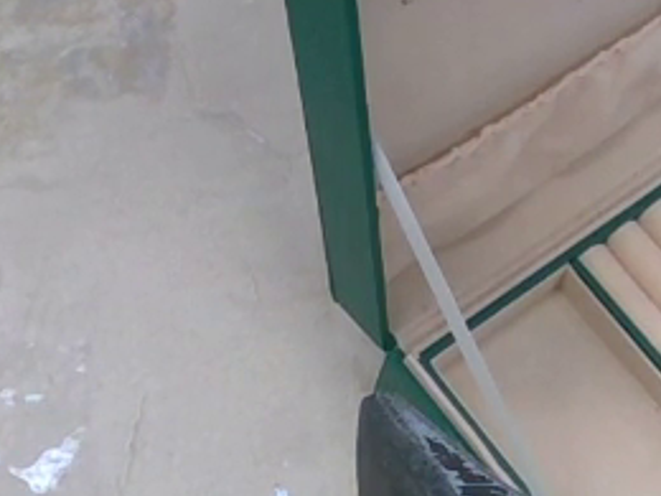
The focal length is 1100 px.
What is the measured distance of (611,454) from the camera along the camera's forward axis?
37.5cm

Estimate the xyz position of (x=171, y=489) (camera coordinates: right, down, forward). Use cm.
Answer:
(-6.0, 8.9, 40.0)

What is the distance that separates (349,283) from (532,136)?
76mm

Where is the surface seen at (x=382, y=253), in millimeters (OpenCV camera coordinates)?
(14, 1, 326)

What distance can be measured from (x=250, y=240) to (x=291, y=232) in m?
0.017

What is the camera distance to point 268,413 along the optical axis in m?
0.414

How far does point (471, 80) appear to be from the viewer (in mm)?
325

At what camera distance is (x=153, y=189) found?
17.68 inches

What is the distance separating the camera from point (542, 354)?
387 mm

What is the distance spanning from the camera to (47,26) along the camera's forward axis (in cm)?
47.9

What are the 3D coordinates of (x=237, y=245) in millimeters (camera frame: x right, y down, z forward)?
(-39, -1, 441)

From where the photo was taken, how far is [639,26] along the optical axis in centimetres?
36.6

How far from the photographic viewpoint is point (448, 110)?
0.328 meters

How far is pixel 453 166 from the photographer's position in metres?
0.341
